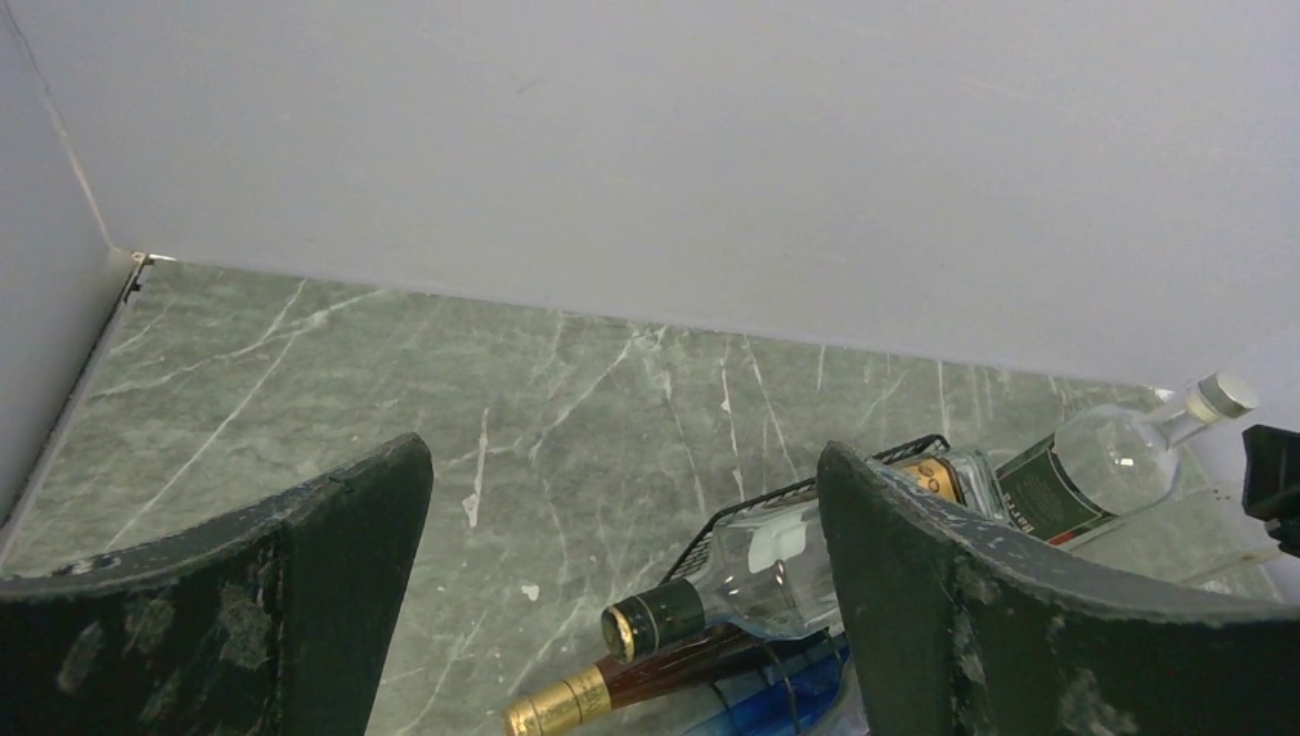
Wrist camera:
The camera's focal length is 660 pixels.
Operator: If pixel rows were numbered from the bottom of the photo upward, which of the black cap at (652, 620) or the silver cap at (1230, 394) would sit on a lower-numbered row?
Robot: the black cap
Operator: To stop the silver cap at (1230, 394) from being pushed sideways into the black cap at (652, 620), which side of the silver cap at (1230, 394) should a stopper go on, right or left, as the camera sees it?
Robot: left
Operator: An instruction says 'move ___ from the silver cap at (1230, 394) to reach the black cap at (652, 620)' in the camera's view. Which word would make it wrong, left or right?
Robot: right
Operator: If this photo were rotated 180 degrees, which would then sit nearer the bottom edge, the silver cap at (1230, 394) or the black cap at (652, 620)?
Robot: the silver cap
